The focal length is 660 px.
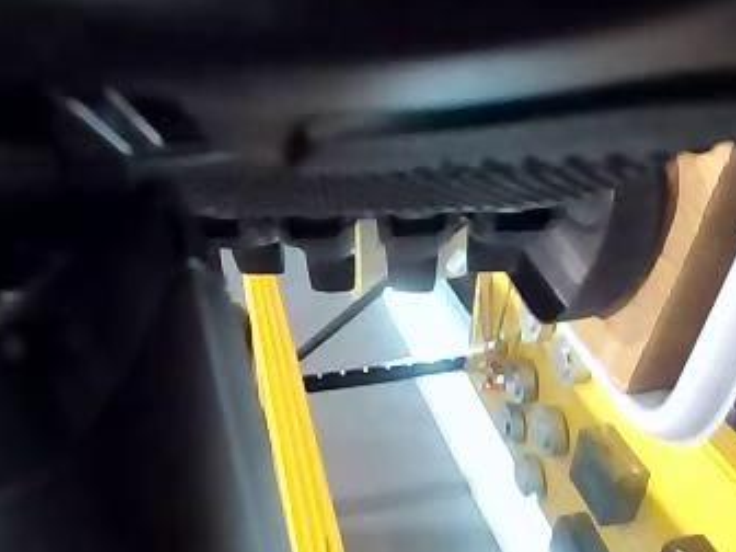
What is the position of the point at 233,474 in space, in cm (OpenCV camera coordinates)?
(-1.3, 1.9, 6.0)

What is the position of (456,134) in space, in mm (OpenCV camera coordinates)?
(8, -13, 64)

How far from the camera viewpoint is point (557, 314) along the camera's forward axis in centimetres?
40.3

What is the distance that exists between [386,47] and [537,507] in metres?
1.204

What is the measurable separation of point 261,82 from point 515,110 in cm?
2.2

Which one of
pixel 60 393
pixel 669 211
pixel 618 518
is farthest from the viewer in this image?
pixel 618 518

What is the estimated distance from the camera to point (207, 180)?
0.068 meters

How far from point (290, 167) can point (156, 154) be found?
14 millimetres

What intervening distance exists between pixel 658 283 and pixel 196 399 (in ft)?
1.183

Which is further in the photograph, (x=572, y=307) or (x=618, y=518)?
(x=618, y=518)

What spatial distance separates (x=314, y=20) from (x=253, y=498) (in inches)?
1.72

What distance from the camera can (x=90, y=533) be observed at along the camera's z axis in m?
0.047

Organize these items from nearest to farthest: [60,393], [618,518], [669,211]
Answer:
1. [60,393]
2. [669,211]
3. [618,518]

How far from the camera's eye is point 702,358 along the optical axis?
0.359 m

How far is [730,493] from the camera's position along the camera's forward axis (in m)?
0.752

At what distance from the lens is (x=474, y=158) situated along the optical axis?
0.068 meters

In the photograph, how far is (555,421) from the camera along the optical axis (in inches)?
42.09

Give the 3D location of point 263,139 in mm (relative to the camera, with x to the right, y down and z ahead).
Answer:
(-10, -13, 65)

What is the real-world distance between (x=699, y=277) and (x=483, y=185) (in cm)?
32.2

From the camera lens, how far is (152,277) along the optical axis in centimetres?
5.8

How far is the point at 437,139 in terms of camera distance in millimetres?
64

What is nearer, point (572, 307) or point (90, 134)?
point (90, 134)

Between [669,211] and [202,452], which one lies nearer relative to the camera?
[202,452]
